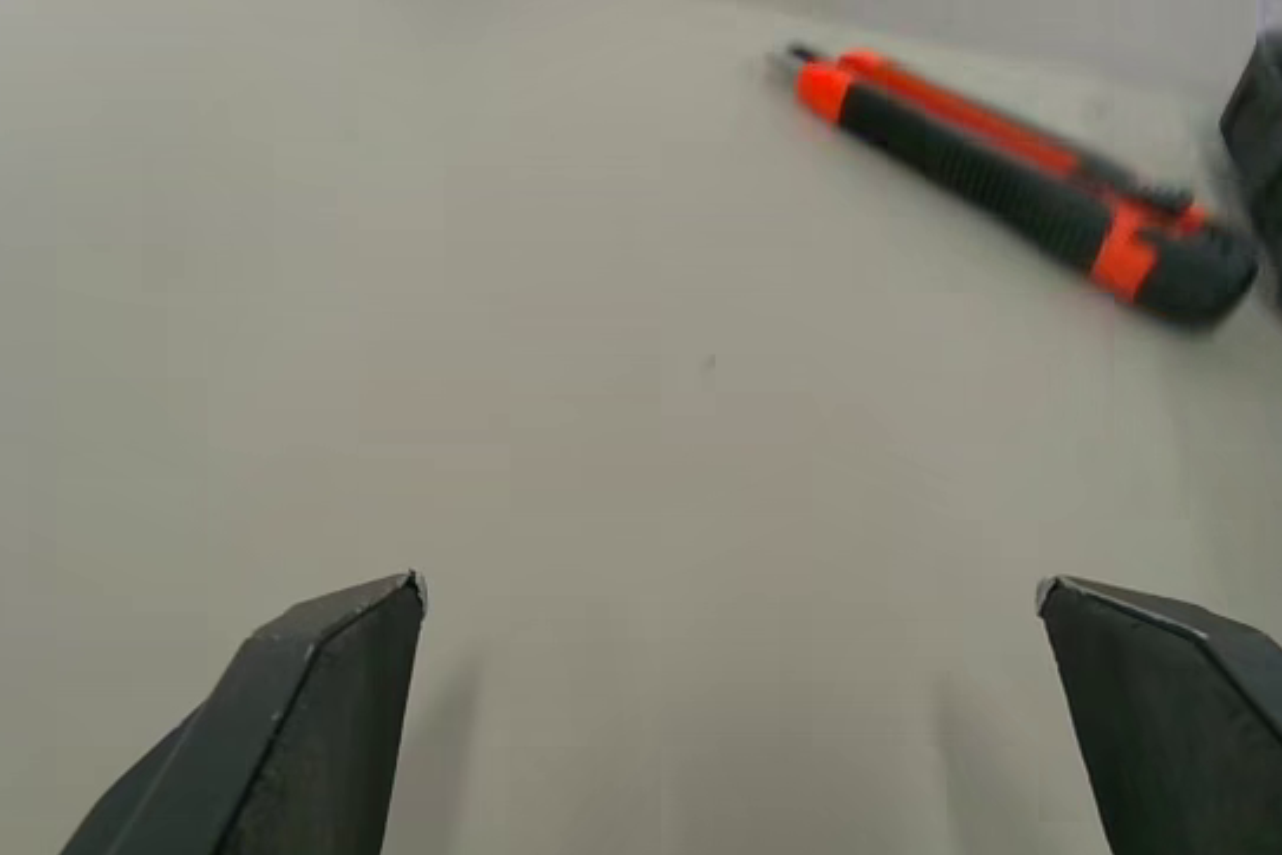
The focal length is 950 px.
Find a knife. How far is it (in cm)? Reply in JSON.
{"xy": [1014, 194], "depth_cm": 24.1}
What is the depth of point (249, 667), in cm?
7.2
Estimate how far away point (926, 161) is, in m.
0.255
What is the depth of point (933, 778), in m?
0.140
